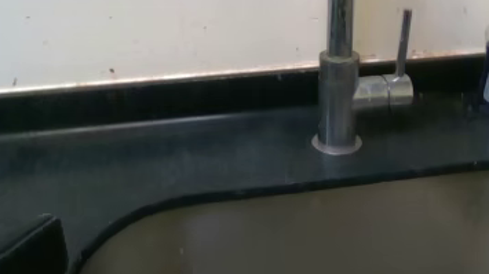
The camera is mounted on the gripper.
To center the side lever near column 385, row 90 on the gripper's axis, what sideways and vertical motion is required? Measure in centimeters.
9.2 right / 12.9 down
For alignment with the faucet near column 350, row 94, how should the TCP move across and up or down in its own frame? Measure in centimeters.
5.6 right / 12.4 down
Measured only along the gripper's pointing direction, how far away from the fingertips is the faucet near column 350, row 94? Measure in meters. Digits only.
0.291
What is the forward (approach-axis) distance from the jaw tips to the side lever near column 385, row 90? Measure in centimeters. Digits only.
31.0
